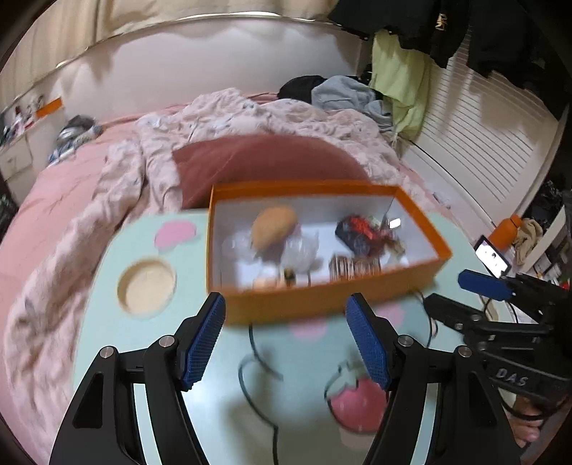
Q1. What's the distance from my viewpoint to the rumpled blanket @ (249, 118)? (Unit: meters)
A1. Depth: 0.464 m.

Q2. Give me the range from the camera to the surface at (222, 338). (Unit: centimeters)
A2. 17.7 cm or so.

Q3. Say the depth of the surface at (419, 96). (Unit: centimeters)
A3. About 67.0 cm.

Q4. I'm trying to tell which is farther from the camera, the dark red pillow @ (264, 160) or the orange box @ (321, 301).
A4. The more distant is the dark red pillow.

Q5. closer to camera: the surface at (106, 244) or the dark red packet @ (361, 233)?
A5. The dark red packet @ (361, 233) is closer.

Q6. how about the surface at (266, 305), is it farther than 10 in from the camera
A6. no

